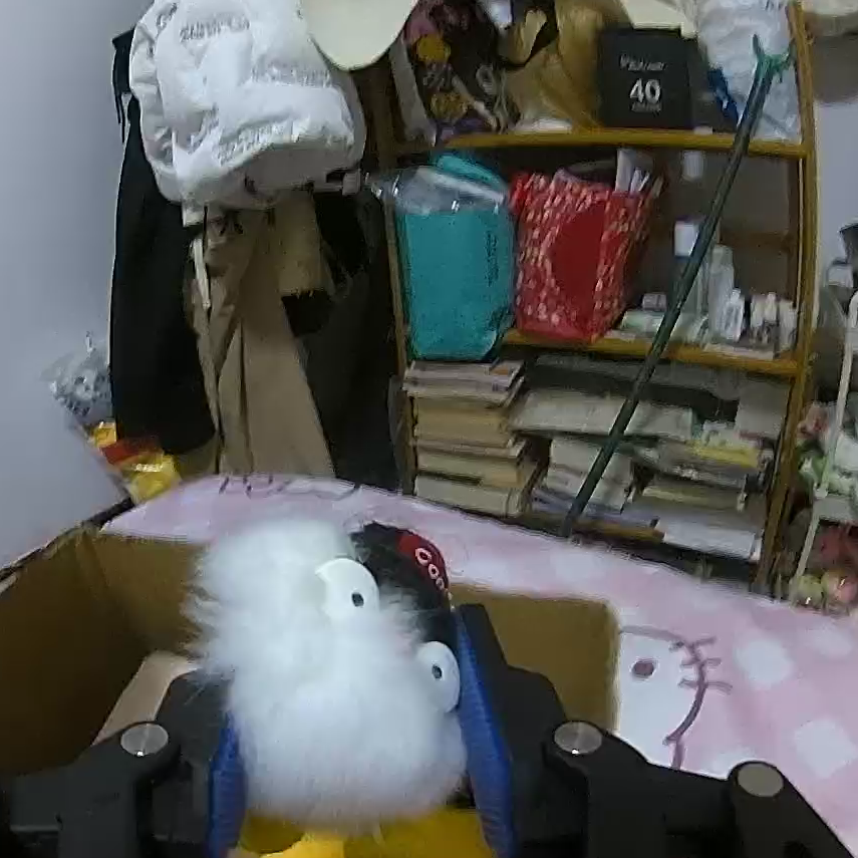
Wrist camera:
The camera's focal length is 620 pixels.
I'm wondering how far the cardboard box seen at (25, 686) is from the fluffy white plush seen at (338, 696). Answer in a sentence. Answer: The distance separating the fluffy white plush seen at (338, 696) and the cardboard box seen at (25, 686) is roughly 232 mm.
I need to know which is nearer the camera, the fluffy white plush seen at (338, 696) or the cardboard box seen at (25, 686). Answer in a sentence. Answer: Checking the fluffy white plush seen at (338, 696) against the cardboard box seen at (25, 686), the one with less depth is the fluffy white plush.
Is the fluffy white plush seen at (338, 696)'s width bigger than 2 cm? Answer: yes
